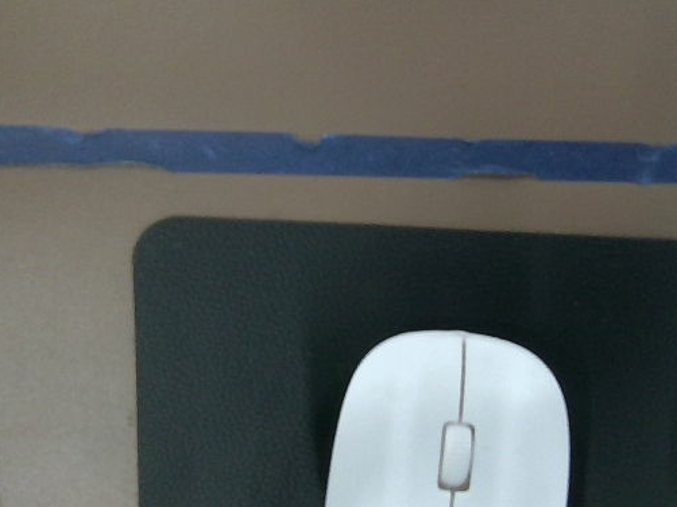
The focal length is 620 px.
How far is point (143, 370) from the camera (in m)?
0.158
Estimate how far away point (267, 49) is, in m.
0.147
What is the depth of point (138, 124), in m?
0.148
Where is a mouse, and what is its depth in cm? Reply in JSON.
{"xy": [445, 506], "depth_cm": 14.4}
